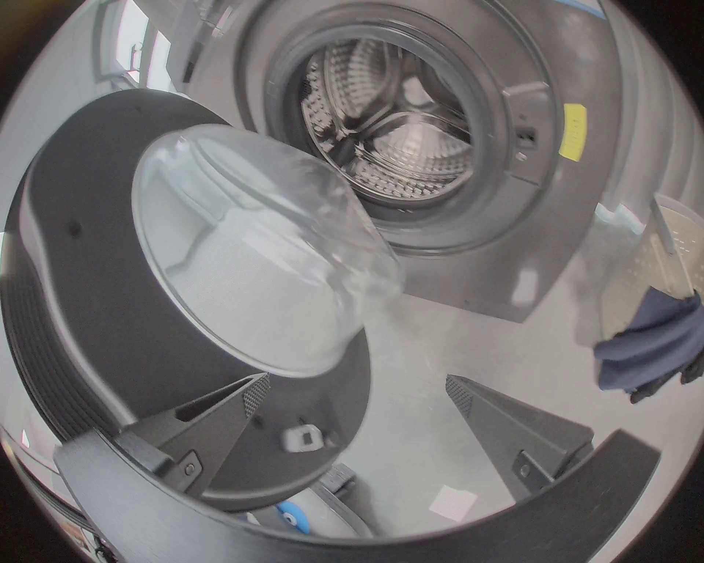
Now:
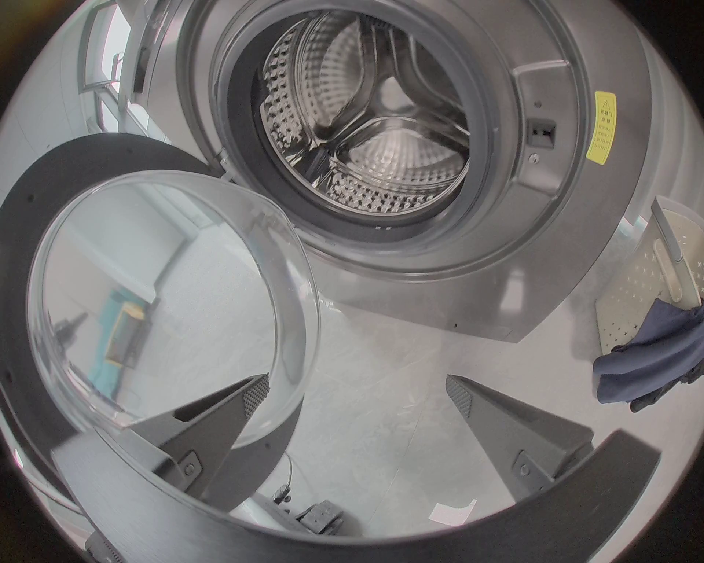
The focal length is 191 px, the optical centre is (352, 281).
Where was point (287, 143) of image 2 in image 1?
[318, 131]
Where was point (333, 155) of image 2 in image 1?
[359, 144]
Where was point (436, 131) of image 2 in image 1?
[454, 125]
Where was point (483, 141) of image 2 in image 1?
[482, 144]
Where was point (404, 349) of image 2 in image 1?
[420, 324]
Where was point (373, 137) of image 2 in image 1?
[396, 128]
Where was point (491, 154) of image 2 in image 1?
[489, 154]
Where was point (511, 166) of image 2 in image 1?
[504, 163]
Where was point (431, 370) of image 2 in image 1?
[443, 344]
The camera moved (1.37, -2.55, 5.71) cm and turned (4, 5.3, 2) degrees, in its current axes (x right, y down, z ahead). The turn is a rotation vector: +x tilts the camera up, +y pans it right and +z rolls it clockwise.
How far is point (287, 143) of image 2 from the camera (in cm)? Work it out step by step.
Match in image 1: (318, 131)
Lens distortion: too large to triangulate
Estimated depth ~ 40.6 cm
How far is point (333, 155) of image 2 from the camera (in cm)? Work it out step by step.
Match in image 1: (359, 144)
Lens distortion: too large to triangulate
Estimated depth ~ 48.2 cm
